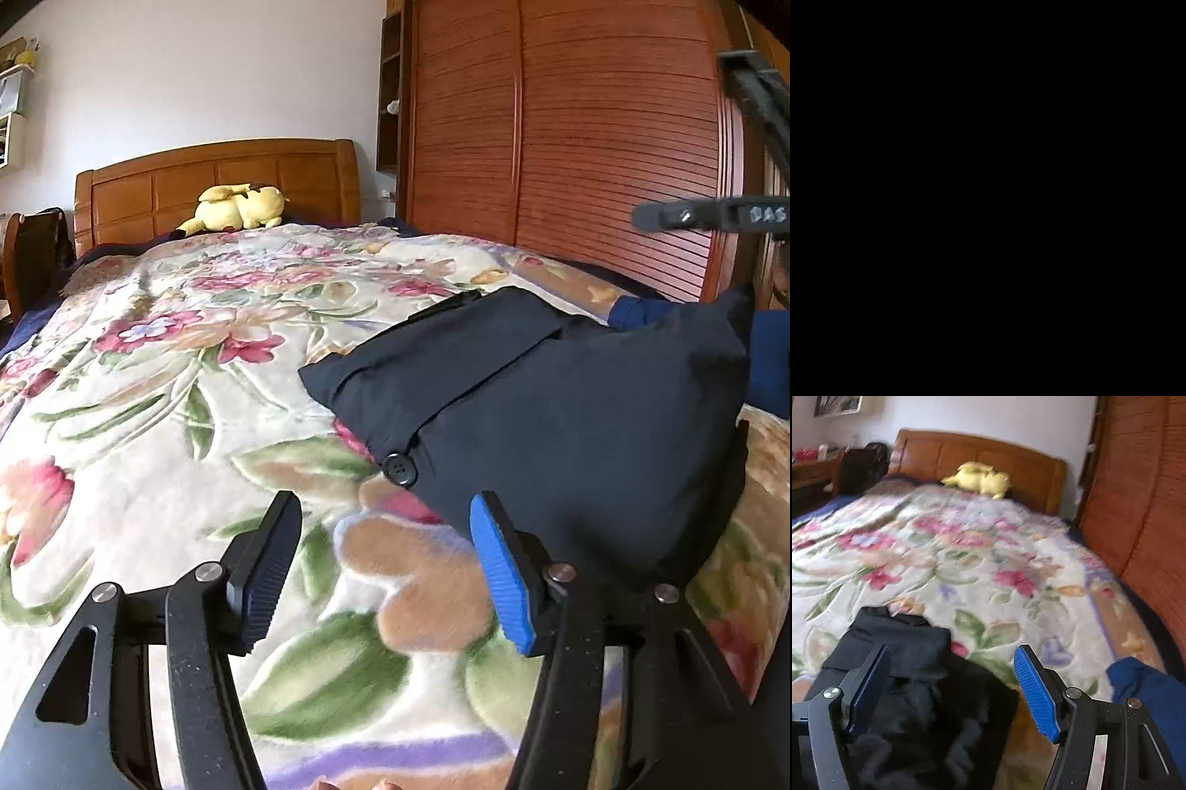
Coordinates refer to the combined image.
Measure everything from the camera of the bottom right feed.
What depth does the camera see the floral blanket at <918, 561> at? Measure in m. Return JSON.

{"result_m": 0.648}

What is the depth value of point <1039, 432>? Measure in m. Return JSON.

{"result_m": 1.430}

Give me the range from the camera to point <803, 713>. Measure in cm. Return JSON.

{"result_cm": 5.2}

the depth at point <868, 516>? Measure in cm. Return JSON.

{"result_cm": 90.4}

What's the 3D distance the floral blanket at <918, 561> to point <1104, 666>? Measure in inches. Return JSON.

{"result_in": 22.5}

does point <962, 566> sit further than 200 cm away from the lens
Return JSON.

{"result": false}

